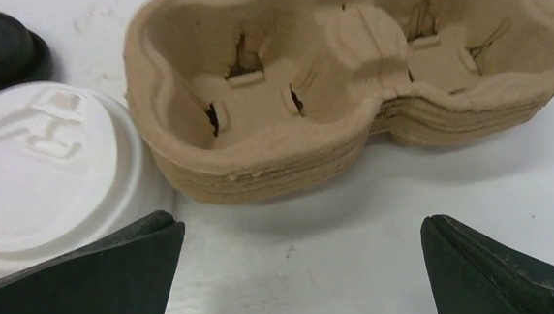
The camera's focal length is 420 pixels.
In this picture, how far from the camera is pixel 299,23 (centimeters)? 21.7 centimeters
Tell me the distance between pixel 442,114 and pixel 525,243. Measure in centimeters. 9.9 centimeters
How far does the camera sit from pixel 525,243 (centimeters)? 22.0 centimeters
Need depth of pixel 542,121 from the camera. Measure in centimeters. 26.1 centimeters
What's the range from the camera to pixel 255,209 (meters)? 0.230 meters
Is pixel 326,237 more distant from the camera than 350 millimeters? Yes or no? no
